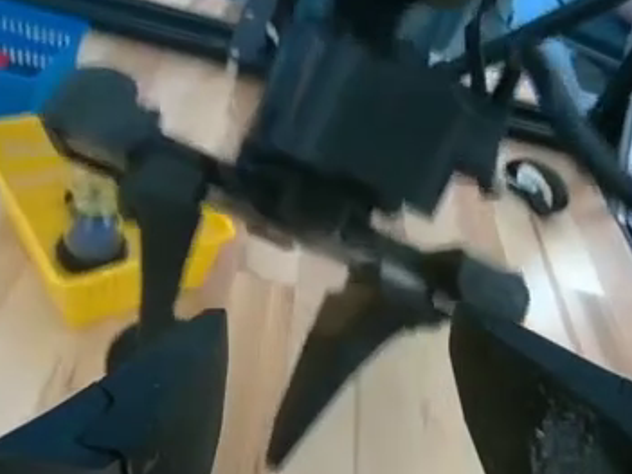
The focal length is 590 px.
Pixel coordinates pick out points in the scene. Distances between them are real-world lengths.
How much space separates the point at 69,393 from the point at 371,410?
175 millimetres

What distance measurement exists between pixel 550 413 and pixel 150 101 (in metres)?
0.52

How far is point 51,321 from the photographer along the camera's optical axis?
0.34 metres

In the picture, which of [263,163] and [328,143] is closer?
[328,143]

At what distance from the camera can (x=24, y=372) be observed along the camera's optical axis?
12.36 inches

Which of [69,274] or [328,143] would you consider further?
[69,274]

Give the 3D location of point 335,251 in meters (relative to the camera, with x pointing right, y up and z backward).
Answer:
(0.007, -0.005, -0.220)

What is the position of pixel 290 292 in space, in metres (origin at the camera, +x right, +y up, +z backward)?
(-0.018, -0.039, -0.409)

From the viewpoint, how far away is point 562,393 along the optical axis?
0.240 ft

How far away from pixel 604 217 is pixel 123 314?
47.9 centimetres

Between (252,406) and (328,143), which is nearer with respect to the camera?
(328,143)

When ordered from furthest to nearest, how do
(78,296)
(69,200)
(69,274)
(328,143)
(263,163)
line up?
(69,200) → (69,274) → (78,296) → (263,163) → (328,143)

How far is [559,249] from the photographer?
535 mm

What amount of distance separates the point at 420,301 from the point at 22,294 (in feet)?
0.84

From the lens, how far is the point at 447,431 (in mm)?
361

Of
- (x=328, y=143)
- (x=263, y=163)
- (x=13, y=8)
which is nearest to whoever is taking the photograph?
(x=328, y=143)

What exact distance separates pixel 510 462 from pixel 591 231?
0.54m

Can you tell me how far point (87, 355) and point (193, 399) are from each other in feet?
0.92

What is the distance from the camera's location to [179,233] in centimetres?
19.1

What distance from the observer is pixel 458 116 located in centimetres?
16.2

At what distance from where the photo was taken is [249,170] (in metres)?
0.20

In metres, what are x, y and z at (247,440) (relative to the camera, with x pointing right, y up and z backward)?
(-0.038, -0.112, -0.321)

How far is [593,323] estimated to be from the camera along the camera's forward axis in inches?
18.52
